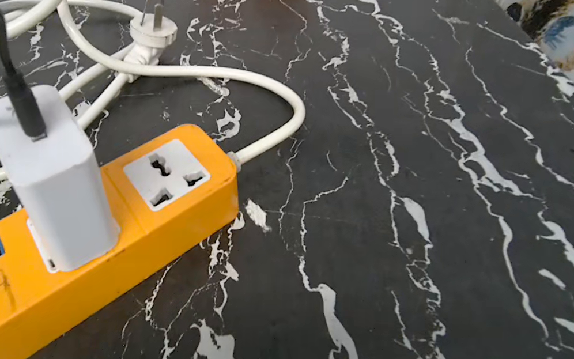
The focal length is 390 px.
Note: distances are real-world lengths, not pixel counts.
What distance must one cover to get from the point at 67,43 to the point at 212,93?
14.2 centimetres

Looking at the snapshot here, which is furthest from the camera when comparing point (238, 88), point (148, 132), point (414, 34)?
point (414, 34)

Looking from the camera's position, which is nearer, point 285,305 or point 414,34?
point 285,305

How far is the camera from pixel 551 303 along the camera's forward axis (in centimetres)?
20.1

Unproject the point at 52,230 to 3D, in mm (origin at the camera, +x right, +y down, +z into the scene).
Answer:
(-88, 18, 132)

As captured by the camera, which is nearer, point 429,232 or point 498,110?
point 429,232

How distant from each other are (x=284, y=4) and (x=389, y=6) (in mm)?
96

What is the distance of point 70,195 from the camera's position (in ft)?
0.418

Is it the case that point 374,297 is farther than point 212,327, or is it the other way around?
point 374,297

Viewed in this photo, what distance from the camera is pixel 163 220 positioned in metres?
0.168

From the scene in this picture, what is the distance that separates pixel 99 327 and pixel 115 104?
6.01 inches

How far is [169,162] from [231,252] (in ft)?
0.176

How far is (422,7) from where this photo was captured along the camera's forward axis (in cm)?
37.8

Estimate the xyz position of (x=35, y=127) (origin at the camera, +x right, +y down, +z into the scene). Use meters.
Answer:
(-0.090, -0.017, 0.126)

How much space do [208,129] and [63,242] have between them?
13.1 cm

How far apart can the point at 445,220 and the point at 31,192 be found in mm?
201

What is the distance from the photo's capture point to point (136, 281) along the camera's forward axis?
17.6cm

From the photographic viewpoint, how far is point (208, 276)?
0.613 ft

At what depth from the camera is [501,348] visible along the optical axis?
185 millimetres

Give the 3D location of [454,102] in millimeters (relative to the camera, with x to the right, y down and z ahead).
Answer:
(113, -50, 291)

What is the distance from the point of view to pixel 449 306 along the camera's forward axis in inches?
7.64

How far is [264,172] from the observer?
233 millimetres

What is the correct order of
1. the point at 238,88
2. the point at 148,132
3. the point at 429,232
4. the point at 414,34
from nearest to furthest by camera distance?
the point at 429,232 → the point at 148,132 → the point at 238,88 → the point at 414,34
